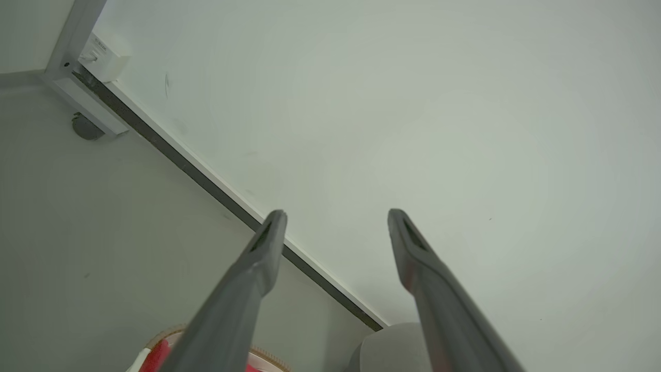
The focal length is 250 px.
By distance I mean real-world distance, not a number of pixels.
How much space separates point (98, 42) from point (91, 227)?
423mm

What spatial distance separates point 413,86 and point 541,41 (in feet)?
0.948

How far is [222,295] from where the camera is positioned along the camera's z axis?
69mm

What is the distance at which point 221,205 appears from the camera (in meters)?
0.774

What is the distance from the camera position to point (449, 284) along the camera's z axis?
0.070 metres

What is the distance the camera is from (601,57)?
0.527 meters

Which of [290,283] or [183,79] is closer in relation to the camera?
[183,79]

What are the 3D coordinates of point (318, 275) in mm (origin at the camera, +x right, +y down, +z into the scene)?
(-43, 277, 887)

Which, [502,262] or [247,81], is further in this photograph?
[502,262]

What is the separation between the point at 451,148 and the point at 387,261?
41.4 cm

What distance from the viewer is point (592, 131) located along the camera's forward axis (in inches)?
23.74

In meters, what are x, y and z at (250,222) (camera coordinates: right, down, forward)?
(-0.256, 0.080, 0.799)

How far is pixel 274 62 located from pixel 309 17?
0.123m

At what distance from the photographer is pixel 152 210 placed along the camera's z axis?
591mm

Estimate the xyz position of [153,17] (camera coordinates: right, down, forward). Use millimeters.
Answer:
(-410, -416, 553)

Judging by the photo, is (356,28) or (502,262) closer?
(356,28)

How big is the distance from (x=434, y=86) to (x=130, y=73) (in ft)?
2.473

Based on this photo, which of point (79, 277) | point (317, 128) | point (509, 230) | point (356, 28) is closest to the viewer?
point (79, 277)

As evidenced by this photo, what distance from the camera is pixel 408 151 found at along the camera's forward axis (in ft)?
2.185

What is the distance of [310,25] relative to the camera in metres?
0.547

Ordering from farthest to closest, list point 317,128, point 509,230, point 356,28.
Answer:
point 509,230
point 317,128
point 356,28

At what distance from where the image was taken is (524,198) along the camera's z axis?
2.311 feet

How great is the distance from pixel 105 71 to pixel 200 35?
9.71 inches
